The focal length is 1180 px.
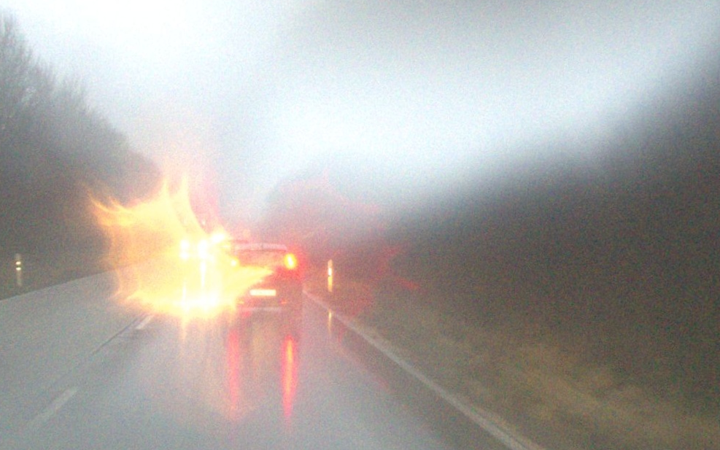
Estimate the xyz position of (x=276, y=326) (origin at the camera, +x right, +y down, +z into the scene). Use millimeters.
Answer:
(-1655, 1916, 23198)

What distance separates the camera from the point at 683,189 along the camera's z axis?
1999 centimetres

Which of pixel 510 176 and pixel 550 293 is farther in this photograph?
pixel 510 176

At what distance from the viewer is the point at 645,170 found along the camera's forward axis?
22617mm

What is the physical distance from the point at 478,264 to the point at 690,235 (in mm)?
11966

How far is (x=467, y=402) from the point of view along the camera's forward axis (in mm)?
11547

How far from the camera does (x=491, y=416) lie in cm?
1079

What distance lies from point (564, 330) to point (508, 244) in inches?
202

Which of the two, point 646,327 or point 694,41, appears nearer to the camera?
point 646,327

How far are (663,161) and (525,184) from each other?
11553mm

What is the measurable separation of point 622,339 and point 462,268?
969cm

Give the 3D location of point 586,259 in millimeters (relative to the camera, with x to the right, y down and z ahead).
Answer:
(4450, 650, 23716)

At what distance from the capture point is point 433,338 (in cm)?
1715

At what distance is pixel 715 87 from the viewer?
875 inches

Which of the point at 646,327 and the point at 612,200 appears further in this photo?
the point at 612,200

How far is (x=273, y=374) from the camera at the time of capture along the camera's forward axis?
915 inches

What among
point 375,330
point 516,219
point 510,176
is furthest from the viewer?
point 510,176

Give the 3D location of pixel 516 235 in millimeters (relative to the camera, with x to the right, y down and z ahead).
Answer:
(3986, 279, 30551)

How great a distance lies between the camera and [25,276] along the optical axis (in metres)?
33.7

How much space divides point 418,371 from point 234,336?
31.2 feet

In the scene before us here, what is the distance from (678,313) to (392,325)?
5057mm

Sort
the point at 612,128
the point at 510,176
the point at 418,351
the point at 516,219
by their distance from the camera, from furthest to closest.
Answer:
1. the point at 510,176
2. the point at 516,219
3. the point at 612,128
4. the point at 418,351

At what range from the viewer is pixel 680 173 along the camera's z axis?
22.1 m
